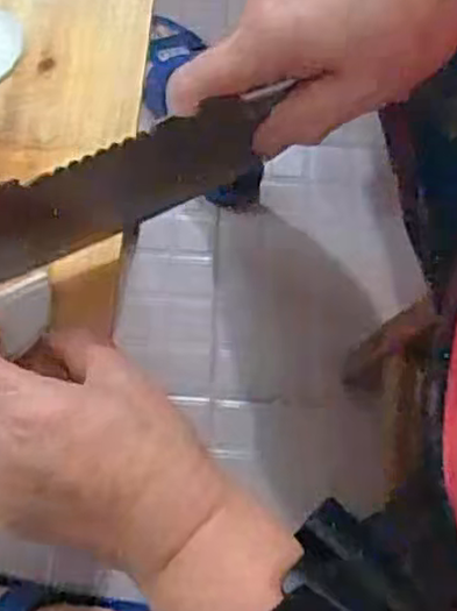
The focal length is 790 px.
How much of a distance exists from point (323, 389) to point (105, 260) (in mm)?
484

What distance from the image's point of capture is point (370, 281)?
0.865 metres

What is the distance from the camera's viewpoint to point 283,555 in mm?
323

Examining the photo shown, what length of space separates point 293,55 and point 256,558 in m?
0.193

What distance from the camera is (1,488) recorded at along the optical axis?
32.2cm

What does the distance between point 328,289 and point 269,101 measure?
555mm

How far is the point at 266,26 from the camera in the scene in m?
0.294

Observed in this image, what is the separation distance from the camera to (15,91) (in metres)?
0.428

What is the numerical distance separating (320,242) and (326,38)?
58.1cm

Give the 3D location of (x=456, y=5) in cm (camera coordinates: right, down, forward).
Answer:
(8.4, -11.0, 28.7)

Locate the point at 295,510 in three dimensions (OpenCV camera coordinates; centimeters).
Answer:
(6.4, 19.6, 79.6)

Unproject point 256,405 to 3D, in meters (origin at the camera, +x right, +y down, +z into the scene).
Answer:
(0.028, 0.101, 0.831)

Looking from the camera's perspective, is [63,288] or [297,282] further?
[297,282]

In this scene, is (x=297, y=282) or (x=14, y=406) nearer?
(x=14, y=406)

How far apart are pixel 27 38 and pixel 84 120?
6.2 centimetres

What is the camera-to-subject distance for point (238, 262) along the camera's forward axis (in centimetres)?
86.4

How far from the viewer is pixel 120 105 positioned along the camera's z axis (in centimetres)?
42.6

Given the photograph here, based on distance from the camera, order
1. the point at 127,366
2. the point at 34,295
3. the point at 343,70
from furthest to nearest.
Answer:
the point at 34,295 > the point at 127,366 > the point at 343,70

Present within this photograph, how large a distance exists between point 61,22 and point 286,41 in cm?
19.7

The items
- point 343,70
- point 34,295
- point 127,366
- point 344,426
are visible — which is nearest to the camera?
point 343,70

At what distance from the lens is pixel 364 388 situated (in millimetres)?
843

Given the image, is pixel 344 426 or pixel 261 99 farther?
pixel 344 426

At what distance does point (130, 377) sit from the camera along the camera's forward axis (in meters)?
0.350
